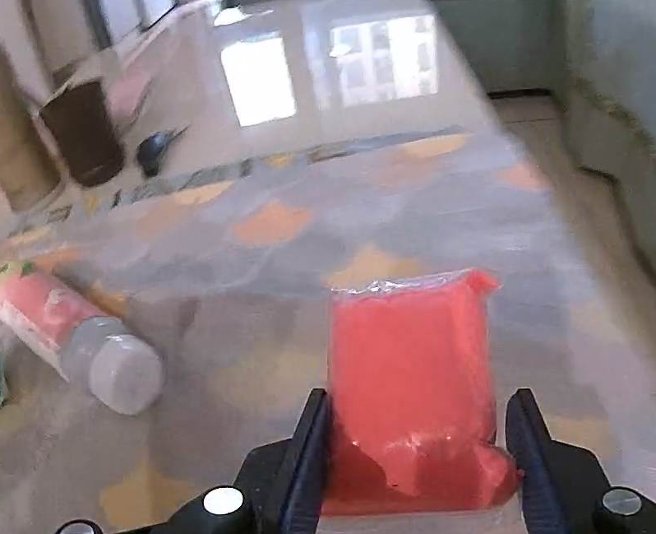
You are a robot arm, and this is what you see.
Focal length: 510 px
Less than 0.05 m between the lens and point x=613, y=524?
No.
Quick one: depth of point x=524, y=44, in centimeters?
103.8 cm.
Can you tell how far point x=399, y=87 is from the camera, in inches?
19.4 in.
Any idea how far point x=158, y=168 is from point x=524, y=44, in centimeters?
93.6 cm.
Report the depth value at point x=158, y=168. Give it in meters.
0.466 m.
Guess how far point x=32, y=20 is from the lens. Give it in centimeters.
184.0 cm.
